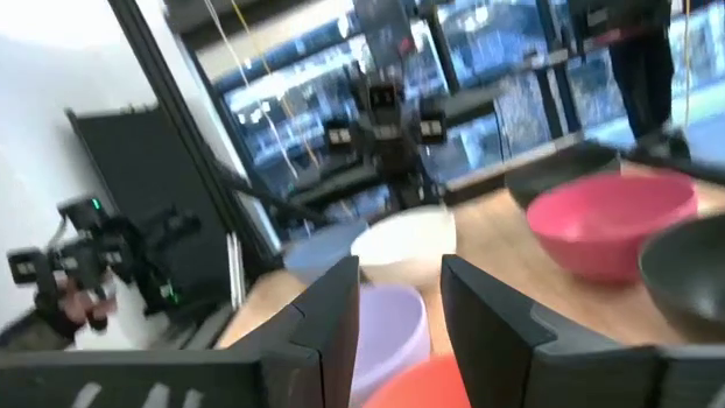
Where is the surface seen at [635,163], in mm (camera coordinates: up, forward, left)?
(66, 603, -446)

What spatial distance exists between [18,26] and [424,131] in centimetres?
159.5

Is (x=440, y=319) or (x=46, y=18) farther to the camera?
(x=46, y=18)

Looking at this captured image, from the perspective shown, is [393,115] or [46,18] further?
[46,18]

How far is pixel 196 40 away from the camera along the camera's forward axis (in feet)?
10.96

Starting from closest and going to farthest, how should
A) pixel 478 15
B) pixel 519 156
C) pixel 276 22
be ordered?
pixel 519 156 < pixel 478 15 < pixel 276 22

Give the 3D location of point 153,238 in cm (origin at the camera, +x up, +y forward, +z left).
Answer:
(-7.9, 87.2, 48.2)

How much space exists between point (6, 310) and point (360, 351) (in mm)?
830

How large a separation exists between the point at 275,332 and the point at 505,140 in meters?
3.33

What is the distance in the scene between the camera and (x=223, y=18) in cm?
328.2

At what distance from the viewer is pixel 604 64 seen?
9.108 ft

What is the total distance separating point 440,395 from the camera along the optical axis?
25.9 cm

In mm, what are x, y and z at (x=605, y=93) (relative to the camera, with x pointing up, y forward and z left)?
(842, 2834, -1856)

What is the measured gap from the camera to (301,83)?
336.8cm

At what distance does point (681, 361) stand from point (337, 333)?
0.05 m

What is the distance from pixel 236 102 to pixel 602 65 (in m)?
3.03

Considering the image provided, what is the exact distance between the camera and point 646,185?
0.41m

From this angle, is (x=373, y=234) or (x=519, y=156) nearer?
(x=373, y=234)

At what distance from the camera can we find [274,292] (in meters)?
0.71

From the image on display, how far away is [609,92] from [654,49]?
2.207 ft

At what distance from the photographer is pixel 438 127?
0.60 metres

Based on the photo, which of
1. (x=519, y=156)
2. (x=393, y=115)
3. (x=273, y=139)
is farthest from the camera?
(x=273, y=139)

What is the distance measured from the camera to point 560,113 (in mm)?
2880
